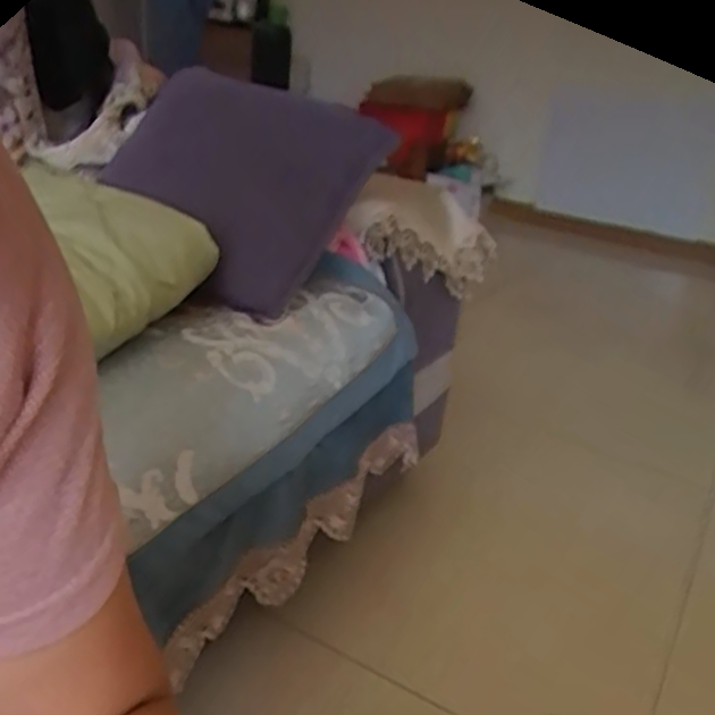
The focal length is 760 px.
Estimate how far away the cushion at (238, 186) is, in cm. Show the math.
Edge pixels: (342, 107), (213, 298)
Physical size ≈ 32.1 cm
Size in the image = √((342 - 213)² + (298 - 107)²) = 230 px
Distance from the camera = focal length × physical size / size in the image = 760 × 32.1 / 230 = 106.1 cm
